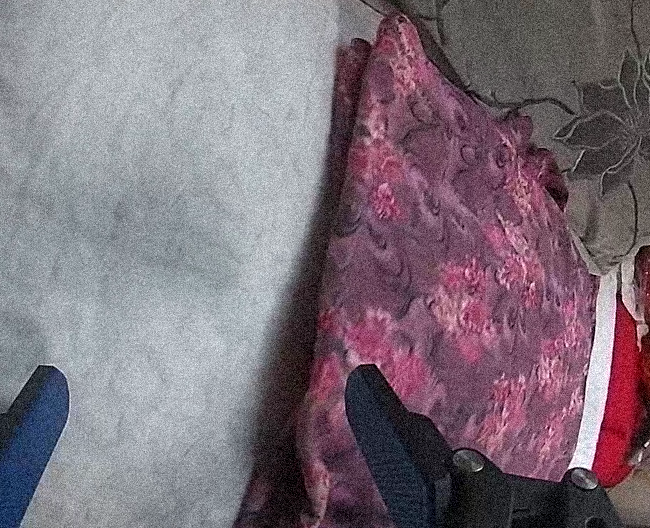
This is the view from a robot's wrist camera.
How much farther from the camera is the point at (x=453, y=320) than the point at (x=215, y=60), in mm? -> 46 mm
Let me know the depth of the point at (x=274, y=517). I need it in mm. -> 157 mm
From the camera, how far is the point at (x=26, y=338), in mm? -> 110 mm
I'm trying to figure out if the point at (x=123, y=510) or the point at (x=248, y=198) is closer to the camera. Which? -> the point at (x=123, y=510)
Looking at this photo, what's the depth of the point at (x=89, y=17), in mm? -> 134 mm
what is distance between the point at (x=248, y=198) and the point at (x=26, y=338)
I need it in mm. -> 99 mm
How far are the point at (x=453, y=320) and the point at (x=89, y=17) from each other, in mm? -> 214 mm
